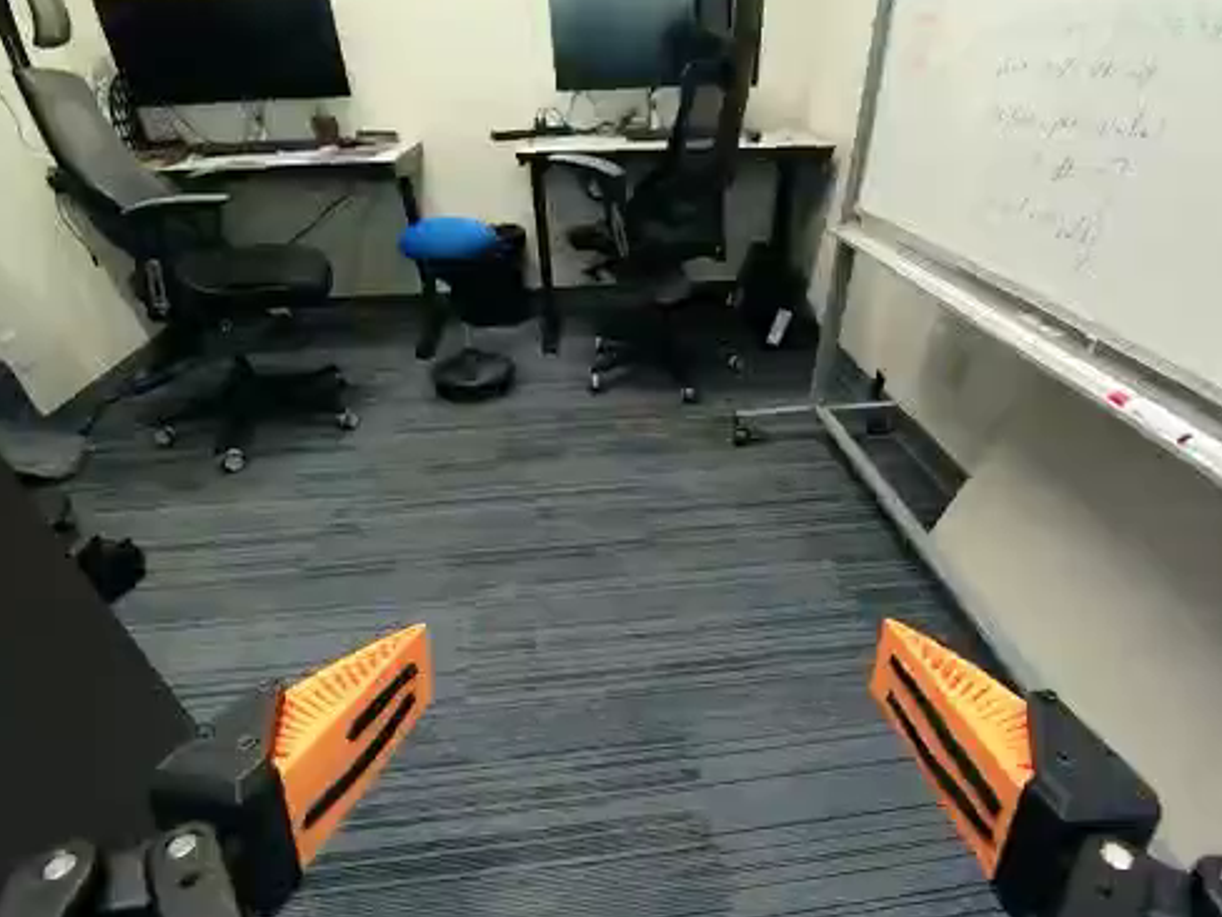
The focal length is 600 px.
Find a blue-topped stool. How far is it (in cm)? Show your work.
Pixel: (474, 254)
Edges: (461, 219), (474, 399)
Apparent size = √((474 − 461)² + (399 − 219)²) = 180 px
True size ≈ 60.7 cm
Depth = focal length × true size / apparent size = 600 × 60.7 / 180 = 202.3 cm
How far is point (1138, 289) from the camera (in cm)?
82.8
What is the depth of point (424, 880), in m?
0.959
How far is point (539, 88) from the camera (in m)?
2.511
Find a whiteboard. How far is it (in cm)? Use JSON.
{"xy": [1148, 103], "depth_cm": 78.8}
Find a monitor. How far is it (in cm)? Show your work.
Pixel: (234, 41)
Edges: (111, 50), (336, 40)
Apparent size = √((336 − 111)² + (50 − 40)²) = 225 px
True size ≈ 81.0 cm
Depth = focal length × true size / apparent size = 600 × 81.0 / 225 = 216.0 cm
